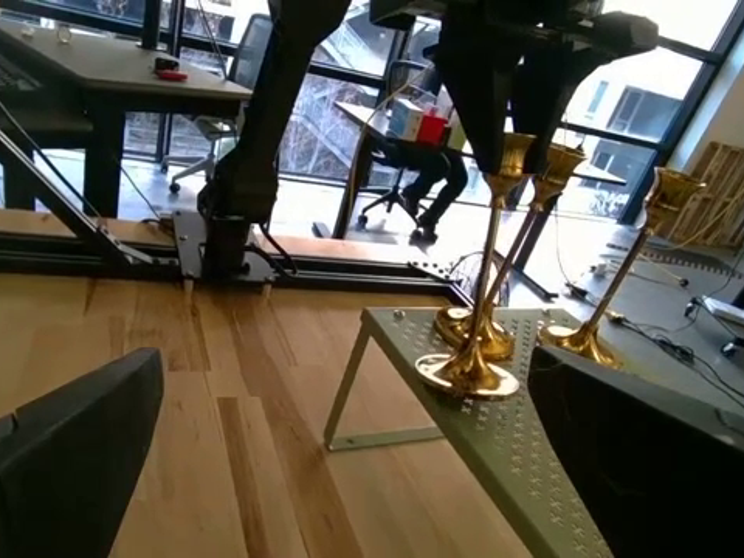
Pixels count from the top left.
Would you say the brass holder at [676, 186] is less than 86 centimeters from the gripper's fingertips? Return a boolean.
True

How far off is the candle stick holder at [451, 323] from whoever took this picture, in centimetres?
Roughly 41.2 centimeters.

So is the candle stick holder at [451, 323] left of the fingers, or right of them?
Right.

